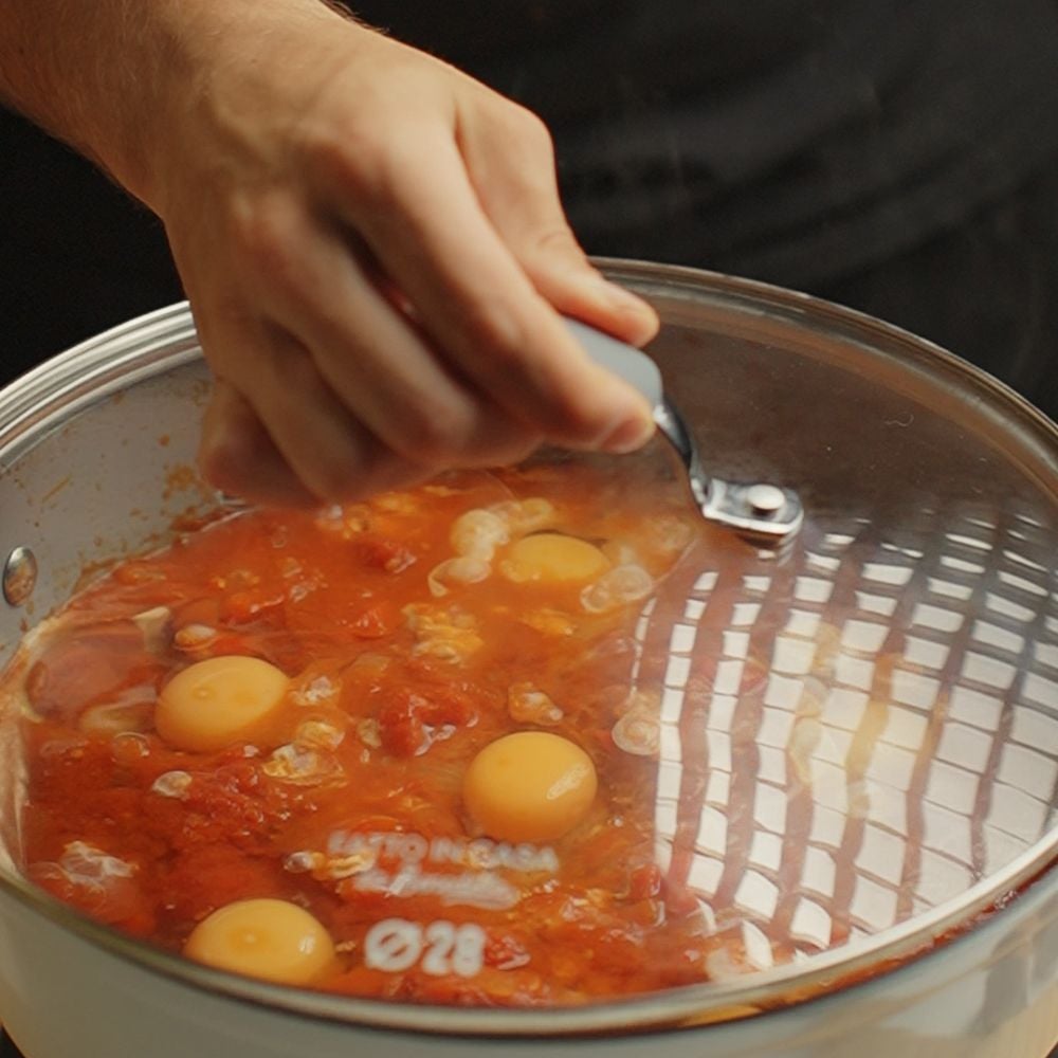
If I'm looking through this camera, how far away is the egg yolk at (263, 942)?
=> Approx. 625 mm
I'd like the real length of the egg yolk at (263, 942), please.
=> Approx. 35 mm
